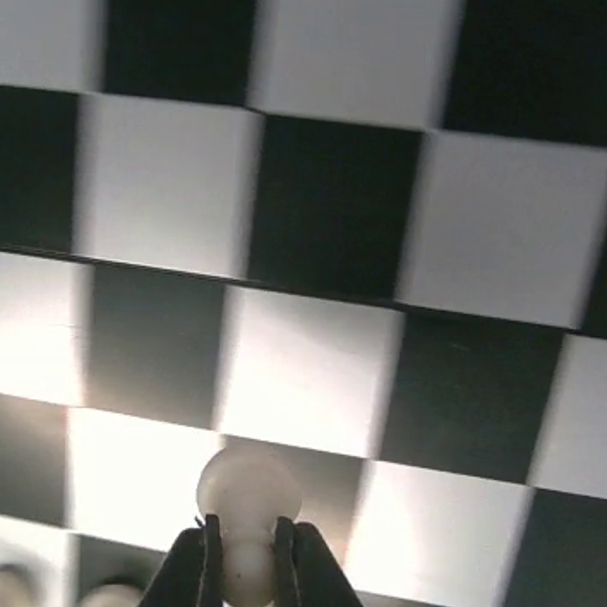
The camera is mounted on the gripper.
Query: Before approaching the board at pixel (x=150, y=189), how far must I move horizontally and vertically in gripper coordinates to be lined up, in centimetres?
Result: Left by 1.8 centimetres, then up by 3.9 centimetres.
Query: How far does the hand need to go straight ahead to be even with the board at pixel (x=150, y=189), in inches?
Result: 2.2 inches.
